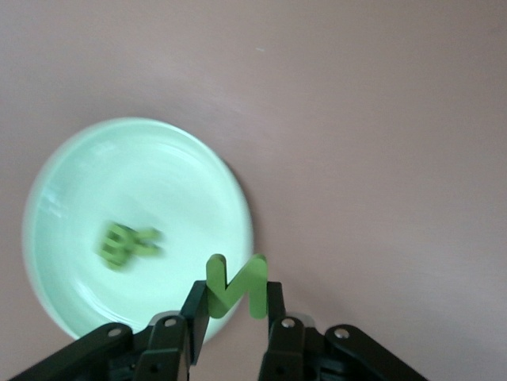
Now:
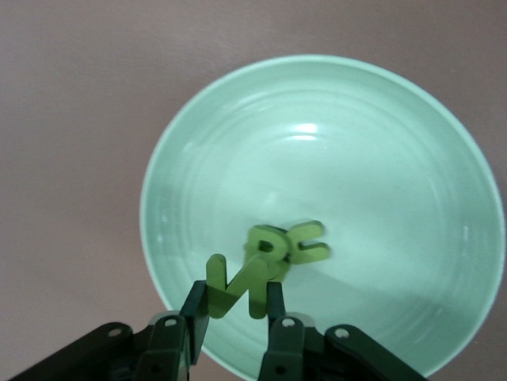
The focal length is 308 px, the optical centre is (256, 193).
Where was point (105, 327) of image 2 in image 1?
on the gripper
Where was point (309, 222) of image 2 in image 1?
[149, 228]
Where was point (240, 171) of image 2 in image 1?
[114, 183]
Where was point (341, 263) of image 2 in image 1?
[165, 261]
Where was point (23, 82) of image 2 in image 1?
out of view
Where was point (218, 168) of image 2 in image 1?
[99, 178]
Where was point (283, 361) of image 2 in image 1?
on the gripper
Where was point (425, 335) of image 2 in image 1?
hidden
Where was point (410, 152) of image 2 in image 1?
[216, 195]
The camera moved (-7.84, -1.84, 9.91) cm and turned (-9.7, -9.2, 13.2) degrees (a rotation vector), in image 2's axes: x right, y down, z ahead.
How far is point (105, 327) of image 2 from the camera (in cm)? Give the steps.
Match in image 1: it moves with the camera, so can't triangulate
Depth by eye ≈ 11.0 cm
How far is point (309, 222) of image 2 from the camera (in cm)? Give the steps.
Match in image 1: (149, 228)
Lens distortion: small
Corrected for the turn = (149, 228) rotated by (9.7, 9.2, -13.2) degrees = (207, 193)
Disparity in x = 207 − 309 = -102 px
Pixels from centre = 207 − 256 = -49 px
Depth = (focal length × move right − pixels from centre × move ahead) ÷ disparity = (308 × (-7.84) − (-49) × 9.91) ÷ (-102) = (-2414.72 − (-485.59)) ÷ (-102) = -1929.13 ÷ (-102) = 18.9 cm
